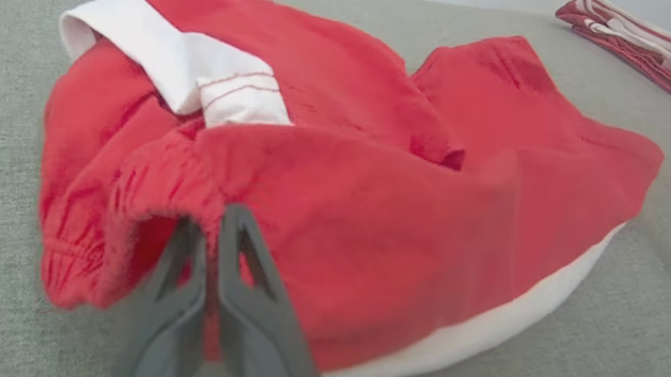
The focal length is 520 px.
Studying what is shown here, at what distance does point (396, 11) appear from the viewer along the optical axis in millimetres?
468

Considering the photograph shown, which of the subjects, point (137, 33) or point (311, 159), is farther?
point (137, 33)

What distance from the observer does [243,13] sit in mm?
216

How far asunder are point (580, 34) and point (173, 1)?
1.645 feet

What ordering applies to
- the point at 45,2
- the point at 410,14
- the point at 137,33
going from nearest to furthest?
the point at 137,33
the point at 45,2
the point at 410,14

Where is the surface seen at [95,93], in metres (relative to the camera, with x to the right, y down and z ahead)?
(-0.078, -0.032, 0.158)

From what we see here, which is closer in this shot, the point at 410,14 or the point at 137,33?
the point at 137,33

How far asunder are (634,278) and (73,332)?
26.1 cm

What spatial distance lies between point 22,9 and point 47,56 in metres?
0.060

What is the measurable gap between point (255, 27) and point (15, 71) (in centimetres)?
12.2

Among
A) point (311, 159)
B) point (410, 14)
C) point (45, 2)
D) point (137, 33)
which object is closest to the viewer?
point (311, 159)

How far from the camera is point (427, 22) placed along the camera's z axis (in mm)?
464

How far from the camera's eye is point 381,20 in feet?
1.422

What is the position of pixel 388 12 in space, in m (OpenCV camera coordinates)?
(0.042, -0.149, 0.461)

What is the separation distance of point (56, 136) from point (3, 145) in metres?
0.061

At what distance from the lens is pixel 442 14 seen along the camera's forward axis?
502mm

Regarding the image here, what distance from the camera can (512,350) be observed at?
0.723 ft

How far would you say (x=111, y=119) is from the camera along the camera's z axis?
0.499 feet

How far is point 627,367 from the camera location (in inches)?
9.50

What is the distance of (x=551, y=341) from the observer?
0.763 feet

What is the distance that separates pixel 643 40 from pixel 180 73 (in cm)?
51.6

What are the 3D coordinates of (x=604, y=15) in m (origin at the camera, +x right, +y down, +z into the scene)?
(0.258, -0.170, 0.579)
